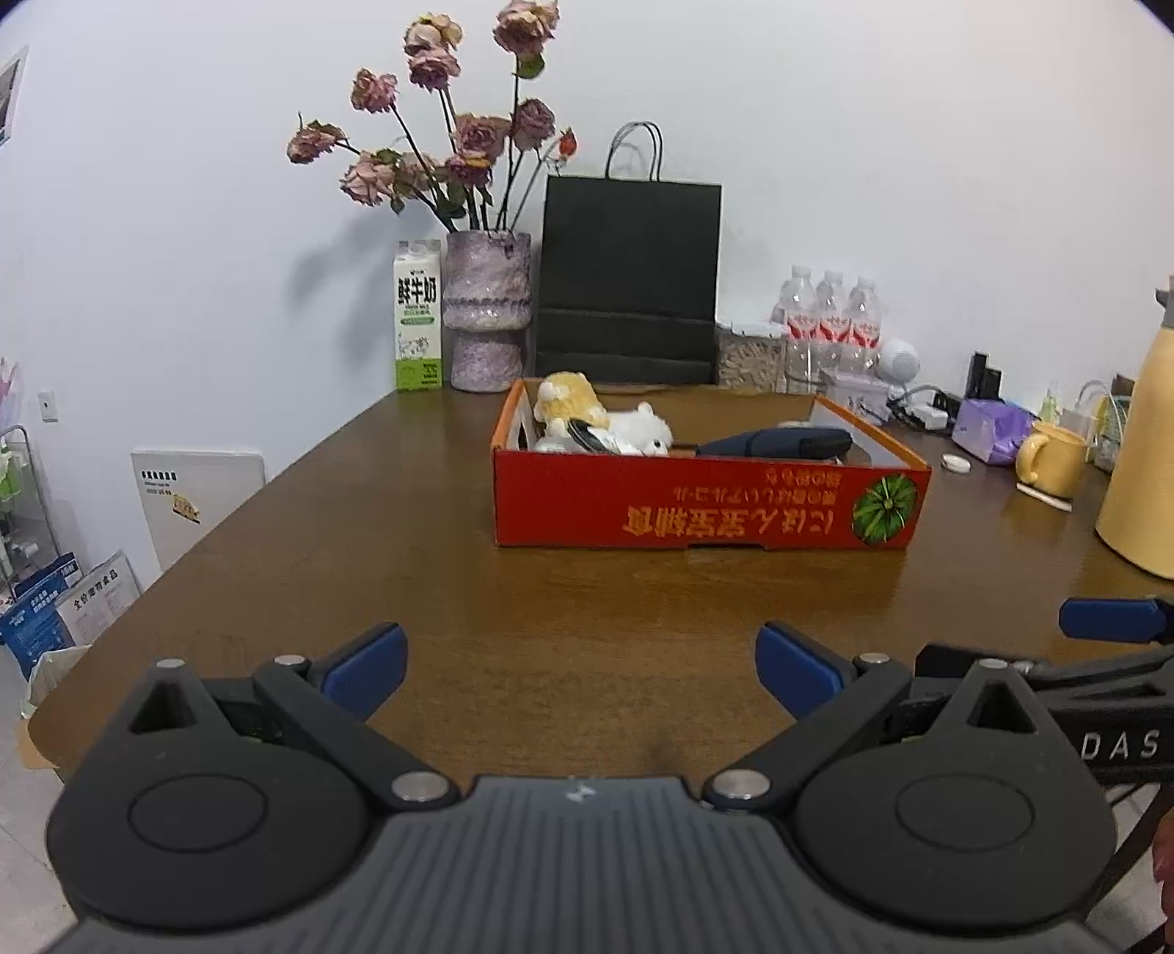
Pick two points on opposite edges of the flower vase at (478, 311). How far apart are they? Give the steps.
True size ≈ 13.0 cm
Edge pixels: (442, 311), (530, 311)
Size in pixels = 530 - 442 = 88 px
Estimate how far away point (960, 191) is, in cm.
71.6
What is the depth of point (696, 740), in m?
0.22
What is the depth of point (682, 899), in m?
0.04
